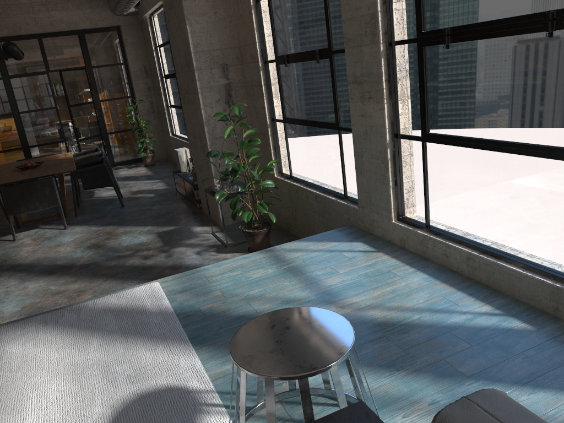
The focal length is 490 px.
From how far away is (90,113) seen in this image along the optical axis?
11.1 metres

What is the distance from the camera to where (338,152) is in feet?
14.1

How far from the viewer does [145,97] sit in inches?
451

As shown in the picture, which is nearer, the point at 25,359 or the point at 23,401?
the point at 23,401

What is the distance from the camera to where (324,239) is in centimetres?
397

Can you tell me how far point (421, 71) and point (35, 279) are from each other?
4.42 metres

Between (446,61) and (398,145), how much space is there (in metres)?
0.75

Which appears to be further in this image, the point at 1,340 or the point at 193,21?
the point at 193,21

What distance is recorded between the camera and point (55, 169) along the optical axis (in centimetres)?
748

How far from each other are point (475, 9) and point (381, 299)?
168 centimetres

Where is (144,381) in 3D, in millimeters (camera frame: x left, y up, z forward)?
(679, -839, 2413)

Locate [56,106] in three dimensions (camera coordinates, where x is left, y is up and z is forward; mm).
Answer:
(5049, 2361, 10934)

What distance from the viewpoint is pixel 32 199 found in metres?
6.78

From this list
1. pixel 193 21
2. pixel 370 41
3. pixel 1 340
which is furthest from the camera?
pixel 193 21

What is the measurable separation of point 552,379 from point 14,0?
1150cm

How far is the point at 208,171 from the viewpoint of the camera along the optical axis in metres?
6.10

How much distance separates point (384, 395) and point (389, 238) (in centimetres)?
179

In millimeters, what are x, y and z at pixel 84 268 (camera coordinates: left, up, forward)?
(2166, -625, 5357)

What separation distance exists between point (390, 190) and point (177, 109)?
729cm

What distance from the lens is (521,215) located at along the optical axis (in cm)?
264

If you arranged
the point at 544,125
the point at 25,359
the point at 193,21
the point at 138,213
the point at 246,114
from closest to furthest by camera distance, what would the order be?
the point at 544,125
the point at 25,359
the point at 193,21
the point at 246,114
the point at 138,213

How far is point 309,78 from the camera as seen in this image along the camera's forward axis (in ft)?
14.7

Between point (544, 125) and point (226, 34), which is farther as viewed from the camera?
point (226, 34)
